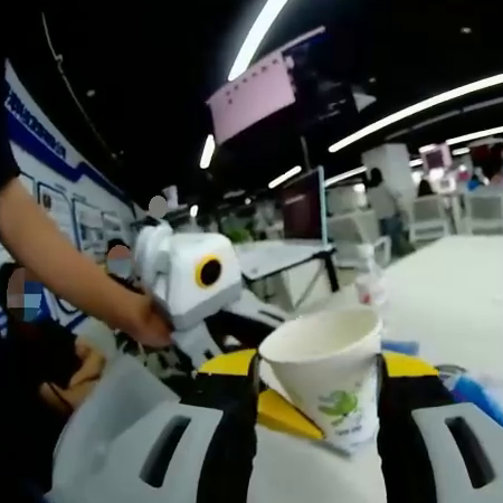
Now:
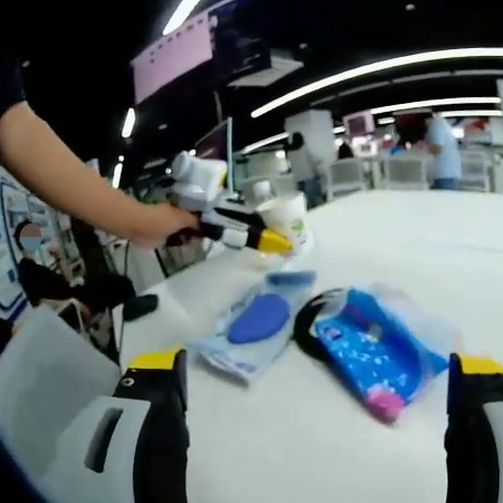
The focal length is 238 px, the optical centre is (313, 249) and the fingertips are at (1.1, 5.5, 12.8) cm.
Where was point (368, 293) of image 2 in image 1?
[476, 382]
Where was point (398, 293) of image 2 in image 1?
out of view
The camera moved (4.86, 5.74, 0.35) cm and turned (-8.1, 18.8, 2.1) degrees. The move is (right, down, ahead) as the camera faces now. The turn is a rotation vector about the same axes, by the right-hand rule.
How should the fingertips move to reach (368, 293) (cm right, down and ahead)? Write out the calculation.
Match in image 1: (476, 382)
Lens distortion: too large to triangulate
Depth: about 22.5 cm
Right of the camera: about 5.4 cm
Down from the camera: about 4.3 cm
Offset = (right, down, depth) - fingertips = (5.4, 4.3, 22.5) - (1.1, 5.5, 12.8) = (4.3, -1.2, 9.7) cm
Between the fingers? no
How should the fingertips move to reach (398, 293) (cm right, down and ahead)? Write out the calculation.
Match in image 1: out of view, so can't triangulate
Depth: about 21.6 cm
Right of the camera: about 8.2 cm
Down from the camera: about 4.2 cm
Offset = (right, down, depth) - fingertips = (8.2, 4.2, 21.6) - (1.1, 5.5, 12.8) = (7.1, -1.3, 8.8) cm
Between the fingers? no
